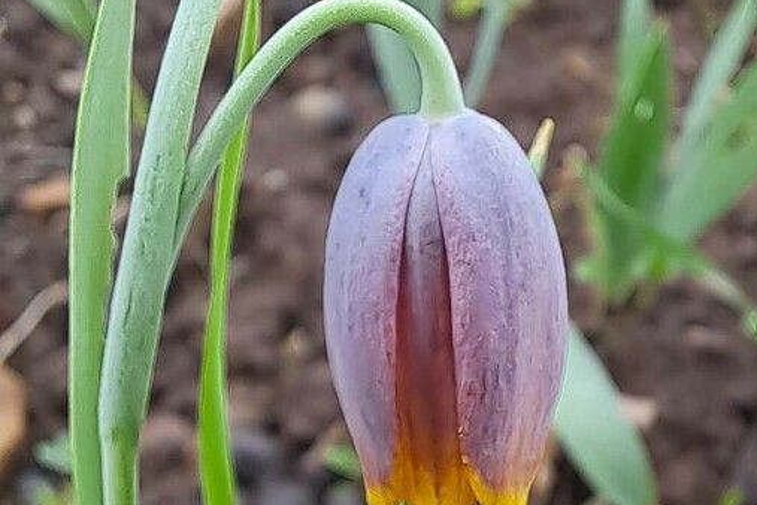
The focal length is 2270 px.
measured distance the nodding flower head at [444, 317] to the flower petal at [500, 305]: 4 millimeters
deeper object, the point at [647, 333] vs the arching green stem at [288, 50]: the point at [647, 333]
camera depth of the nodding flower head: 146 millimeters
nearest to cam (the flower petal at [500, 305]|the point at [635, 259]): the flower petal at [500, 305]
